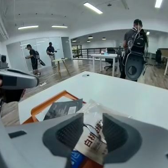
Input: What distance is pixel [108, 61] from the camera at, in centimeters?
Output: 260.0 centimeters.
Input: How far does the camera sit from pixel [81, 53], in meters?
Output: 5.370 meters.
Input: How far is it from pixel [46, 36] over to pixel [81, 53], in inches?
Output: 120.8 inches.
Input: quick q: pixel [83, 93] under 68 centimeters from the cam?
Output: Yes.
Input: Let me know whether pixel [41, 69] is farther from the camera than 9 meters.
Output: No.
